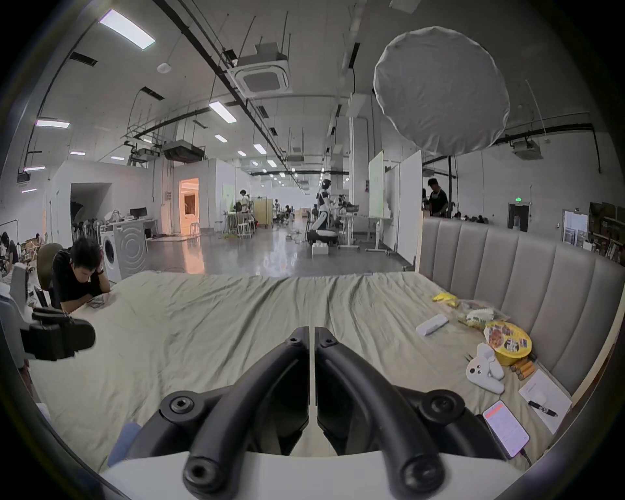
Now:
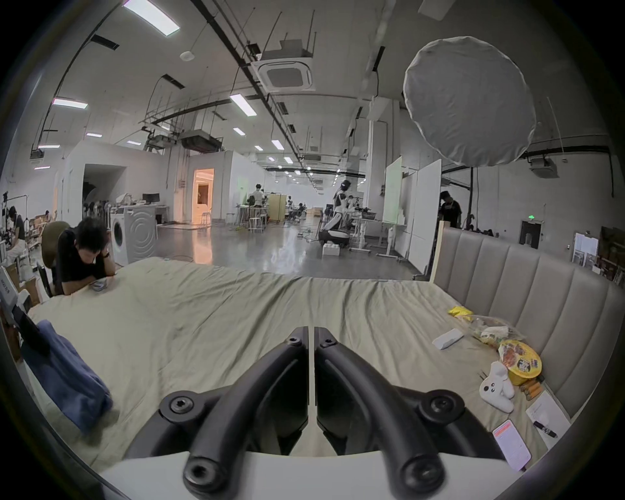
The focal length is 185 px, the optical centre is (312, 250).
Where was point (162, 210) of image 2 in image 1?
[150, 224]
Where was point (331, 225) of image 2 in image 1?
[318, 224]
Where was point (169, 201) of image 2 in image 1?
[157, 214]
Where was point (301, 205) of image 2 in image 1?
[288, 207]
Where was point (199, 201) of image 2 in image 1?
[187, 212]
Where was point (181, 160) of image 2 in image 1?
[166, 172]
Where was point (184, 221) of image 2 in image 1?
[173, 233]
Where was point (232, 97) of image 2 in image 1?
[211, 105]
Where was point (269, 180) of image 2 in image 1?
[254, 185]
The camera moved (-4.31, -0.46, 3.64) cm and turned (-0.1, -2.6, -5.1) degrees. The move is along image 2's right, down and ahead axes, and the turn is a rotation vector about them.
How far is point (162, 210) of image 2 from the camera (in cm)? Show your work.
Match in image 1: (150, 224)
Lens distortion: too large to triangulate
Estimated depth ~ 538.7 cm
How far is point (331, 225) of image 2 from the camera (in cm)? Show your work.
Match in image 1: (318, 224)
Lens distortion: small
Corrected for the turn = (318, 224) rotated by (0.1, 2.6, 5.1) degrees = (329, 225)
Parallax in x = 329 - 331 = -2 px, too small to triangulate
Estimated depth ~ 418.3 cm
